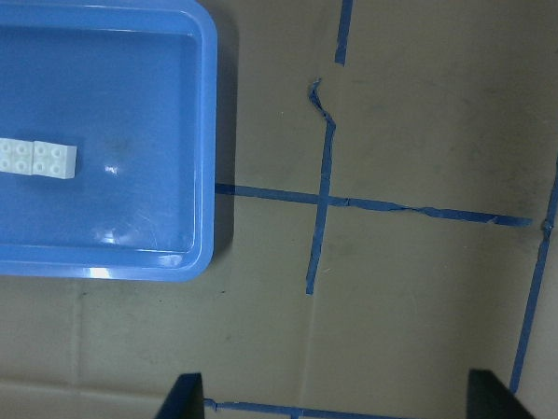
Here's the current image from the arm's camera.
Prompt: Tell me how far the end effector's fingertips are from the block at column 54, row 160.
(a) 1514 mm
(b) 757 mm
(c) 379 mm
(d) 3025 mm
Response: c

